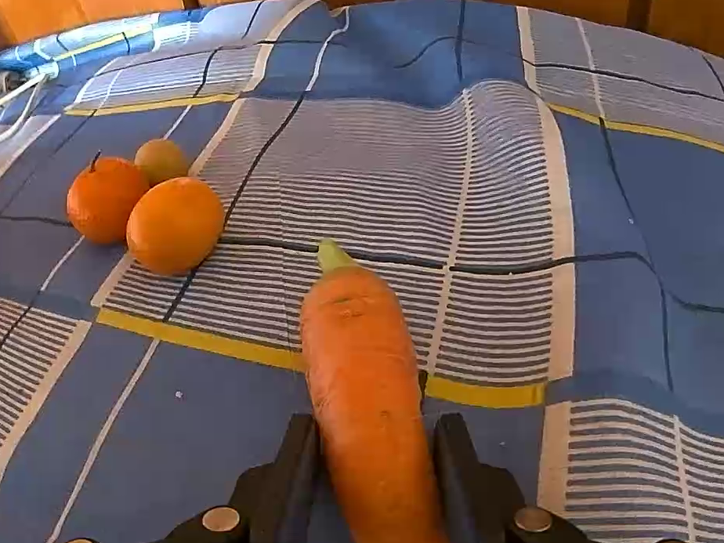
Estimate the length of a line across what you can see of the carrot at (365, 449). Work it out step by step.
Physical span: about 2.4 cm
Edge pixels: (326, 461), (426, 433)
Span in pixels = sqrt((426 - 326)^2 + (461 - 433)^2) = 104 px
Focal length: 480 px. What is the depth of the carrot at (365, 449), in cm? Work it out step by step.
Distance = focal length * physical span / span in pixels = 480 * 2.4 / 104 = 11.1 cm
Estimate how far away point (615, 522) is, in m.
0.10
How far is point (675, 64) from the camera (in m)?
0.24
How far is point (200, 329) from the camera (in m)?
0.16
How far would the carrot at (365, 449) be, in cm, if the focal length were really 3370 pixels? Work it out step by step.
Distance = focal length * physical span / span in pixels = 3370 * 2.4 / 104 = 77.8 cm
